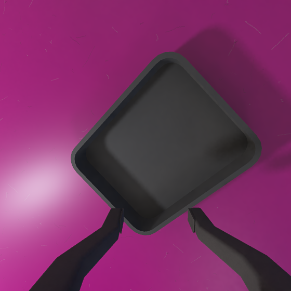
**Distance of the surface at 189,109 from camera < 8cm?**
No.

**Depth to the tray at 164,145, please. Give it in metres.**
Approx. 0.183m.

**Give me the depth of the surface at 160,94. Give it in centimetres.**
Approx. 17.2cm.

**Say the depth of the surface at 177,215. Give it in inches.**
Approx. 6.9in.

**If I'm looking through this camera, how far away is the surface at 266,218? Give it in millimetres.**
Approx. 181mm.

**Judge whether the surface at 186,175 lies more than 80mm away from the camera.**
Yes.

